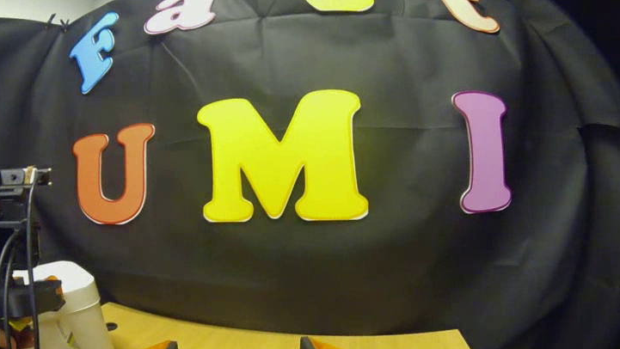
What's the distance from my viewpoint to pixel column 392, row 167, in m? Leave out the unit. 0.576
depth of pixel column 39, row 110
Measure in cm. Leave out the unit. 67.9
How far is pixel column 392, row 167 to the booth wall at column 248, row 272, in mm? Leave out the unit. 421
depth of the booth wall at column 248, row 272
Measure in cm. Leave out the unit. 58.7
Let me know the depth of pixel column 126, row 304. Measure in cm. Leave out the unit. 61.5
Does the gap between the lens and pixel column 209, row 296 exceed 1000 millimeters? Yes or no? No
